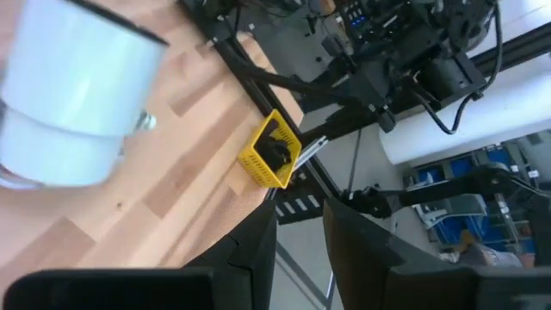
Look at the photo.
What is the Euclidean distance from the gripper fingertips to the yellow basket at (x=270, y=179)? 45cm
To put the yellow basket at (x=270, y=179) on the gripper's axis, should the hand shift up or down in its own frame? down
